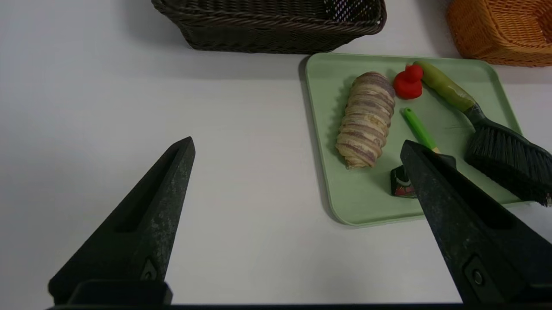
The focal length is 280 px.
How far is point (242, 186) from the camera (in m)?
0.353
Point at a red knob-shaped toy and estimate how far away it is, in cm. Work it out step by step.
Pixel: (407, 84)
Edge pixels: (407, 99), (409, 65)
Size in pixels = sqrt((409 - 407)^2 + (99 - 65)^2) = 34 px
Physical size ≈ 5.2 cm
Distance from the camera = focal length * physical size / size in pixels = 280 * 5.2 / 34 = 42.8 cm
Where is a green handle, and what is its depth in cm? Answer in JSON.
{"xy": [418, 129], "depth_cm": 43.0}
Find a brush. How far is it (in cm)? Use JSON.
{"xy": [514, 162], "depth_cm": 40.3}
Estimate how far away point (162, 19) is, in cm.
40.9
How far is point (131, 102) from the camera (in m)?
0.357
